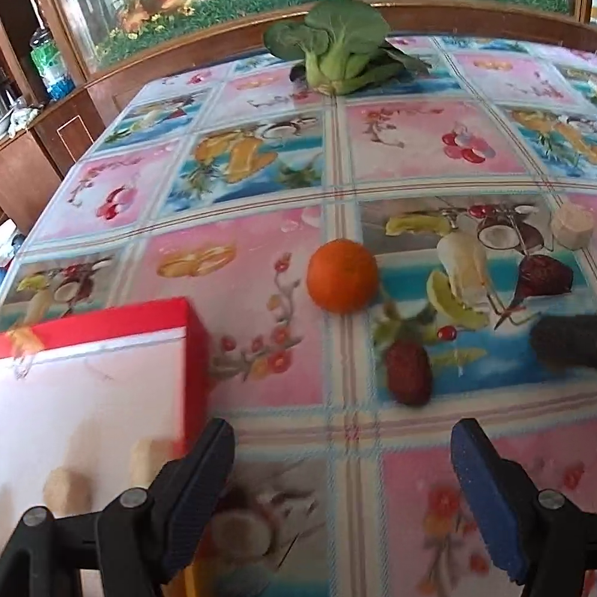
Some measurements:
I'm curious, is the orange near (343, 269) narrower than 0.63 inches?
no

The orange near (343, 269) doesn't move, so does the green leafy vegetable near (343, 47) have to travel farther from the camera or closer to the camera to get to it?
closer

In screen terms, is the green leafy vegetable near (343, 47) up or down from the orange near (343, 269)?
up

